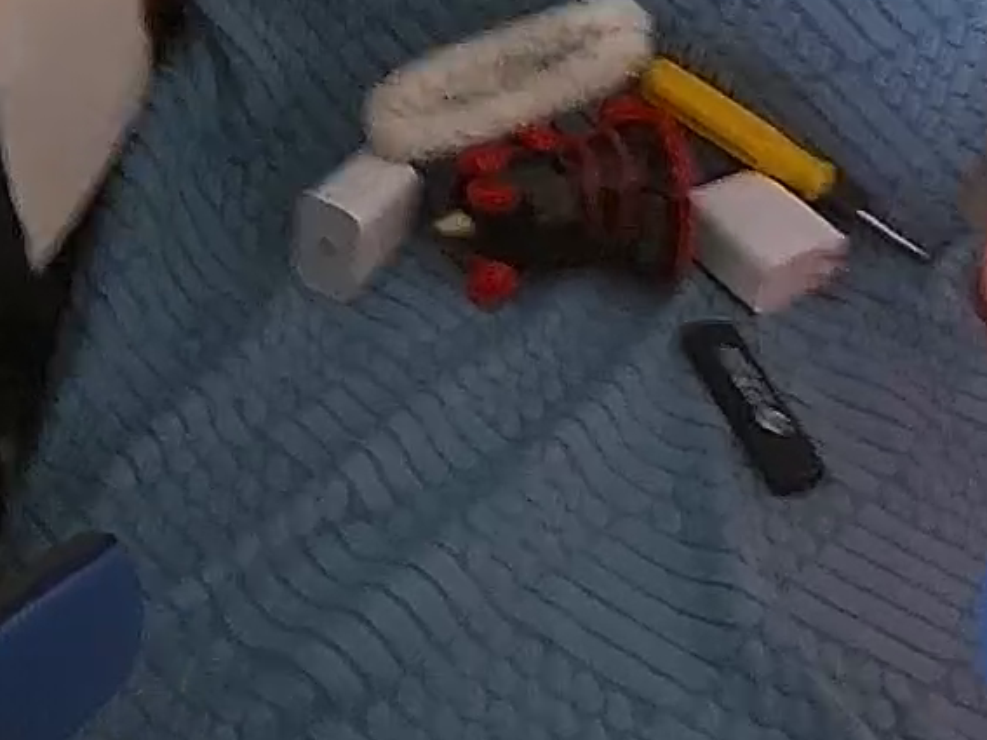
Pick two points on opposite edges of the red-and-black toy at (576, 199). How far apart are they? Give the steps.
Physical span ≈ 10.6 cm
Edge pixels: (433, 219), (694, 184)
Span in pixels = sqrt((694 - 433)^2 + (219 - 184)^2) = 263 px
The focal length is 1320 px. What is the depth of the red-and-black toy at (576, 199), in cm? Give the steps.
Depth = focal length * physical span / span in pixels = 1320 * 10.6 / 263 = 53.2 cm
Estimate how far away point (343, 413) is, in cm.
47.5
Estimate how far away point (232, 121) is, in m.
0.55
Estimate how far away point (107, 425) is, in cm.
45.9
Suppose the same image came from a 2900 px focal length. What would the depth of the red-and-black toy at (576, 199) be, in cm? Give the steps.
Depth = focal length * physical span / span in pixels = 2900 * 10.6 / 263 = 116.9 cm
